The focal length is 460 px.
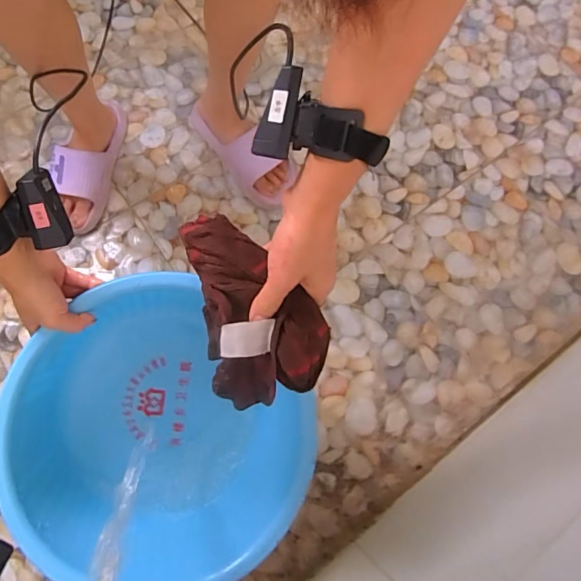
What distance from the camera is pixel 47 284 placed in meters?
0.43

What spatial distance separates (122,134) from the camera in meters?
0.81

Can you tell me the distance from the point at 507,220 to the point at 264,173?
0.45m

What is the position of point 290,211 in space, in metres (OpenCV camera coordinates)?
(-0.002, -0.065, 0.360)

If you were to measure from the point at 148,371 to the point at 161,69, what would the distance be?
622 millimetres

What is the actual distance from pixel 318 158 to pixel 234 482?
1.582 ft

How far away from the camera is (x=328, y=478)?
71.9 centimetres

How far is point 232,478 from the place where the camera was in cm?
65.7

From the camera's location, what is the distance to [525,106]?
95.5 centimetres

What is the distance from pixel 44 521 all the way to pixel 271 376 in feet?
1.04

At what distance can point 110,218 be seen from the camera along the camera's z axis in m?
0.78

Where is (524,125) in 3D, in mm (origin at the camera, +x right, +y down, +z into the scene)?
(454, -337, 942)

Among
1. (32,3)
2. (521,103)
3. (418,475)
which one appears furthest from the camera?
(521,103)

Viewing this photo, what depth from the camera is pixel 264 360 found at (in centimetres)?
41.5

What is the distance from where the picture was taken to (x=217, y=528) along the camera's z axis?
1.964 feet

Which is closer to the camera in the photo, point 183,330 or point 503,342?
point 183,330

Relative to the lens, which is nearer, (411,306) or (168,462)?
(168,462)

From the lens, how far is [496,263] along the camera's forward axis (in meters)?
0.86

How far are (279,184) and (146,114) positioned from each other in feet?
1.01

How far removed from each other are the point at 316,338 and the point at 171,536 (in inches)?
15.17

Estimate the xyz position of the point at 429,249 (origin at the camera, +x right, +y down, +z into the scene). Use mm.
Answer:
(236, -82, 846)

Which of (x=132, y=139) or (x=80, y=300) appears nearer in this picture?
(x=80, y=300)

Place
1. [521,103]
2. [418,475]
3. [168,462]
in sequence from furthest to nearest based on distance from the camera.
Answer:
[521,103], [418,475], [168,462]
